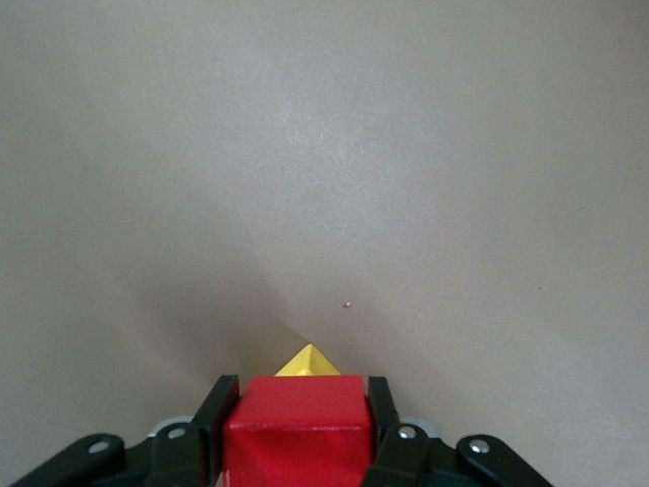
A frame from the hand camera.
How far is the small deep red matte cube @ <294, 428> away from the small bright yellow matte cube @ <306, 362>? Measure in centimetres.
About 8.8 centimetres, straight-line.

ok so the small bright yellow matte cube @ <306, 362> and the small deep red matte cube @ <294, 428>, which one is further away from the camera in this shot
The small bright yellow matte cube is the farther one.

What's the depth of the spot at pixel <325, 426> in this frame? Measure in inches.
That's 4.9 inches.

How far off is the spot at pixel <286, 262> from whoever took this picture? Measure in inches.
I'd say 9.1 inches.

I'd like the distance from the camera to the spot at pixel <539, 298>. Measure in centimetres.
Roughly 23.0 centimetres.

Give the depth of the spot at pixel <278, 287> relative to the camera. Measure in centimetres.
The spot at pixel <278, 287> sits about 23.2 centimetres away.

